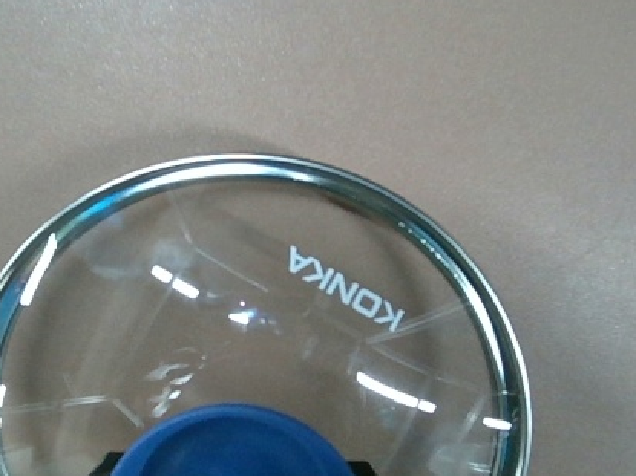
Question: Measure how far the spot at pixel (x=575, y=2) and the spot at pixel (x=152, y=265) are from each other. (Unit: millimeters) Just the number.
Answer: 155

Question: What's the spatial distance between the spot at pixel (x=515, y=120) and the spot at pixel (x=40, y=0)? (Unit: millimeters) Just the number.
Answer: 152

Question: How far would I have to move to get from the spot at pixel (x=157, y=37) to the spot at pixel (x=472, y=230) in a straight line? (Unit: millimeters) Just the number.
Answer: 118

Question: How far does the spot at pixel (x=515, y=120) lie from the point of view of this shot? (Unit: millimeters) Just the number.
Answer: 198

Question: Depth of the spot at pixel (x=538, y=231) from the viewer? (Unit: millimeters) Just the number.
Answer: 204

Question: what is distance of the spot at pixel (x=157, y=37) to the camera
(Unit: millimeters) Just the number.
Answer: 184

